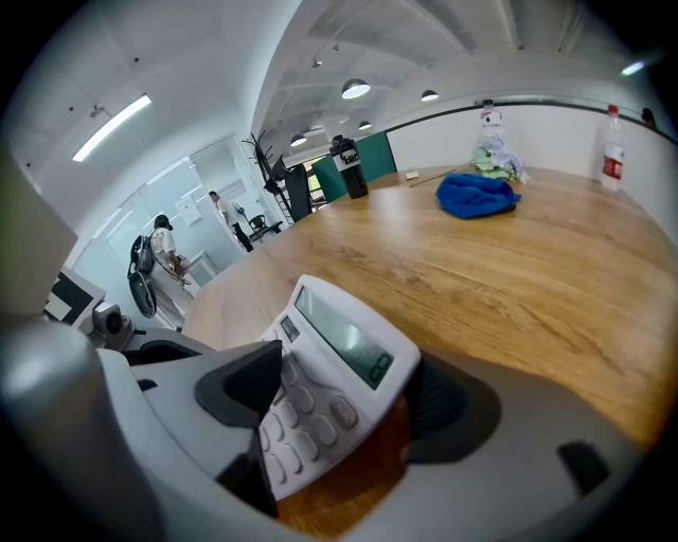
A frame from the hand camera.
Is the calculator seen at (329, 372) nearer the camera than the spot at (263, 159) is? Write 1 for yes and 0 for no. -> 1
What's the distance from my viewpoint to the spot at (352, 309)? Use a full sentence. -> Along the camera's viewing axis, the spot at (352, 309) is 9.2cm out.
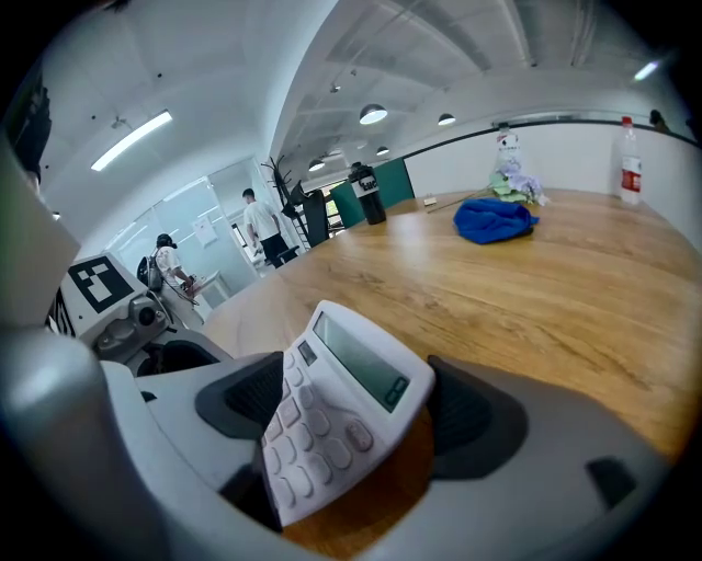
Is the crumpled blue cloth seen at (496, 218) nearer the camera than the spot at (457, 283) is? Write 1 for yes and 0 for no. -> 0
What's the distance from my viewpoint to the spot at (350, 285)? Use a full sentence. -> Along the camera's viewing axis, the spot at (350, 285) is 25.4cm out.
